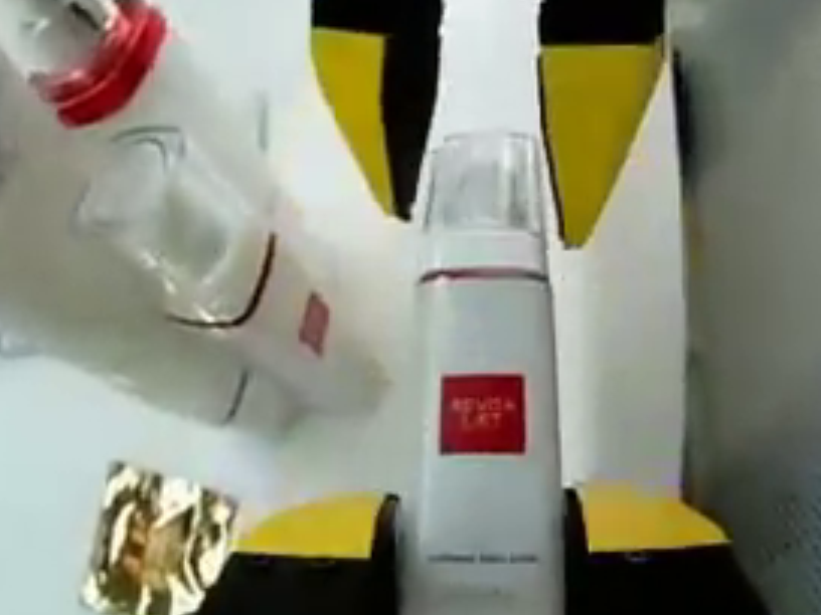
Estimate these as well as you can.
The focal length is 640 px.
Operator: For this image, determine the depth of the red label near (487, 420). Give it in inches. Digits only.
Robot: 4.3
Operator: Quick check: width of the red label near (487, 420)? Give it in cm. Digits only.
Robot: 1.5
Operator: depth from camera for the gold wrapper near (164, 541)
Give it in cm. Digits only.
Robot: 19.5
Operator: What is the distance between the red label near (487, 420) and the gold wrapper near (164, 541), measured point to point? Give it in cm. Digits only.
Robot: 16.2
